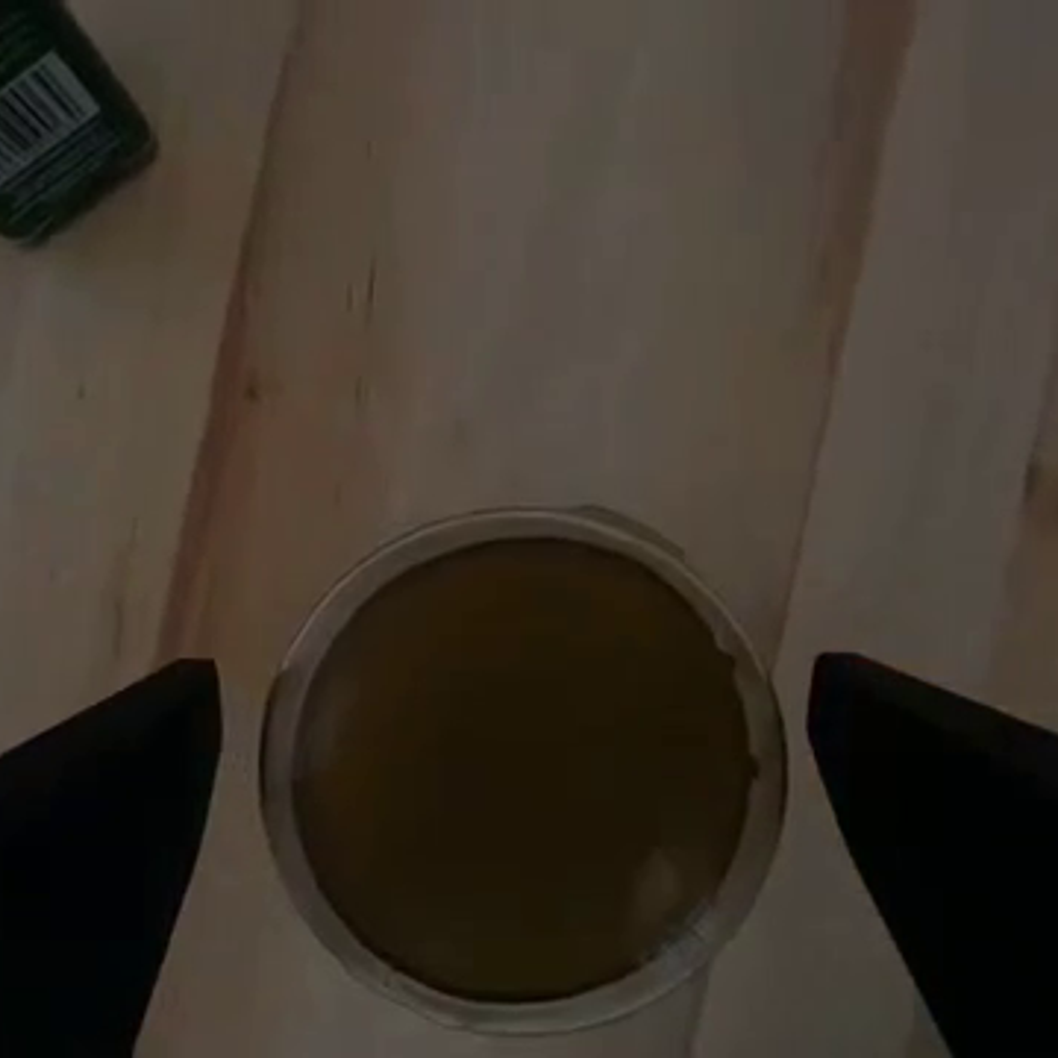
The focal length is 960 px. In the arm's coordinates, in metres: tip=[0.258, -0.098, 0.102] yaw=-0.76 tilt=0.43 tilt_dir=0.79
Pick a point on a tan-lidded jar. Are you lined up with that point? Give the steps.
Tan-lidded jar: at (521, 759)
Where the gripper would land: (520, 704)
Error right in the image ≈ -0.001 m
Error up in the image ≈ -0.005 m
Image right, in the arm's axes = (cos(yaw), sin(yaw)) = (cos(-0.76), sin(-0.76)) = (0.725, -0.689)
Image up, in the arm's axes = (-sin(yaw), cos(yaw)) = (0.689, 0.725)
Move = error right × image right + error up × image up = -0.001 × (0.725, -0.689) + (-0.005) × (0.689, 0.725) = (-0.004, -0.003) m
Goal = tip + move = (0.258, -0.098) + (-0.004, -0.003) = (0.254, -0.101) m
Length of the move = √((-0.004)² + (-0.003)²) = 0.005 m
Lined up (within 0.02 m)? 0.005 < 0.02, so yes
